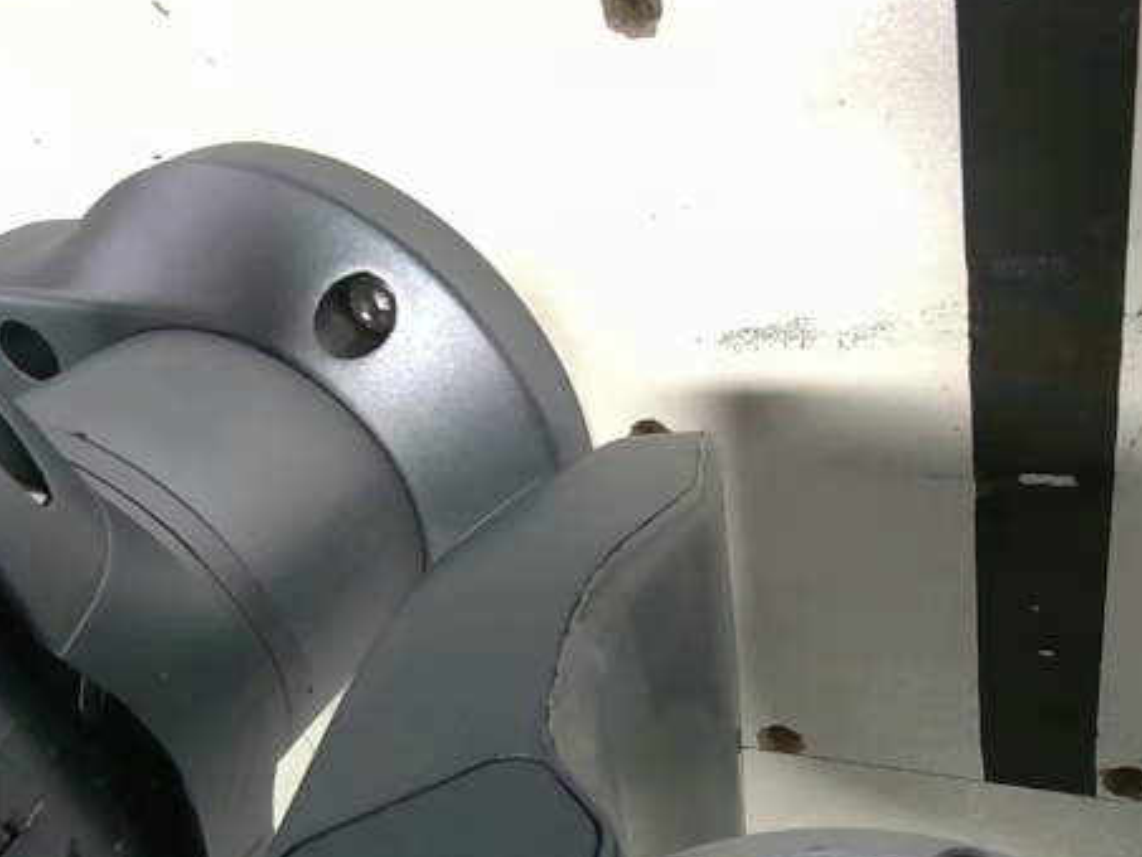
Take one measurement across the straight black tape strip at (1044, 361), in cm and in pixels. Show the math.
Actual span ≈ 2.0 cm
Opposite edges: (969, 361), (1120, 361)
Apparent span = 1120 − 969 = 151 px
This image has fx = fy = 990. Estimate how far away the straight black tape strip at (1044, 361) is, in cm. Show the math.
Depth = focal length × actual span / apparent span = 990 × 2.0 / 151 = 13.1 cm
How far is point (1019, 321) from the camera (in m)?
0.133
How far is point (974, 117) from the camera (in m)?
0.120
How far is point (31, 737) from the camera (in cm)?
10.4
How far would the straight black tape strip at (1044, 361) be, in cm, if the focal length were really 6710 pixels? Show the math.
Depth = focal length × actual span / apparent span = 6710 × 2.0 / 151 = 88.9 cm
